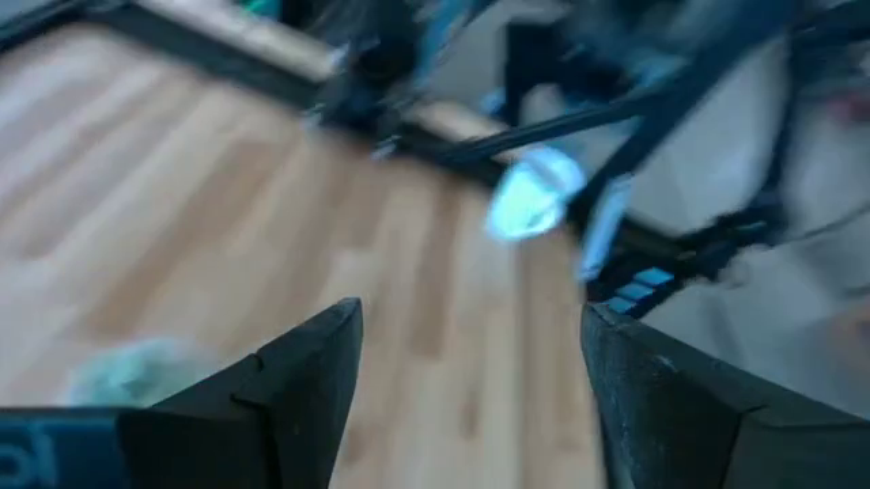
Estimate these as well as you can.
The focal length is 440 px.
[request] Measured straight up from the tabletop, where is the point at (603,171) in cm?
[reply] approx. 9.4 cm
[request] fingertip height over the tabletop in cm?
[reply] approx. 29.8 cm
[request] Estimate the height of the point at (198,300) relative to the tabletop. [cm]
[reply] approx. 0.0 cm
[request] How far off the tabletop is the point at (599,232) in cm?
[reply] approx. 4.0 cm
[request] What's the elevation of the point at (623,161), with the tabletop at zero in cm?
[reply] approx. 12.2 cm
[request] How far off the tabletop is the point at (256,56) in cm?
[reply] approx. 2.0 cm
